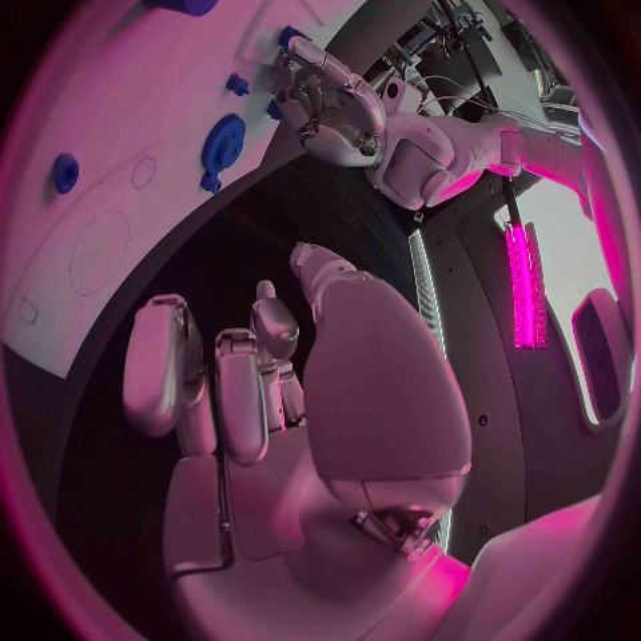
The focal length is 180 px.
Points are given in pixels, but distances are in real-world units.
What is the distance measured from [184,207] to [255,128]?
13.6 cm

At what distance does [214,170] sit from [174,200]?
54mm

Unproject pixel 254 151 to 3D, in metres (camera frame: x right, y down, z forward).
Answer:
(-0.105, -0.231, 0.247)

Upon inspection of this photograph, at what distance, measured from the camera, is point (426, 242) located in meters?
2.153

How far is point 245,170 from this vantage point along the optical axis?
0.266 metres

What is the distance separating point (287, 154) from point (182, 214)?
0.417 meters

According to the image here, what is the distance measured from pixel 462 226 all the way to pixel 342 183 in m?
1.583

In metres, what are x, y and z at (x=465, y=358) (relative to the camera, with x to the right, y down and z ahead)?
(1.259, 0.259, 1.198)

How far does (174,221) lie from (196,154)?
74mm

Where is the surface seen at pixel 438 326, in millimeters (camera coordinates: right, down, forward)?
(1214, 50, 1542)

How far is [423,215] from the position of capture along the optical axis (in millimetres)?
2233

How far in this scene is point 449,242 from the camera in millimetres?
1796

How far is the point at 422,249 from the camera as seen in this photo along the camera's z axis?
215.7 cm

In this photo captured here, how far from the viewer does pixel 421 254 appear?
214.5cm

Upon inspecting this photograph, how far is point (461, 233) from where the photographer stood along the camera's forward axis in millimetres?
1669

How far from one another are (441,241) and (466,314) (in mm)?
1011

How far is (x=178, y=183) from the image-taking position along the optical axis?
0.135m

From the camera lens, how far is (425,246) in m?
2.143
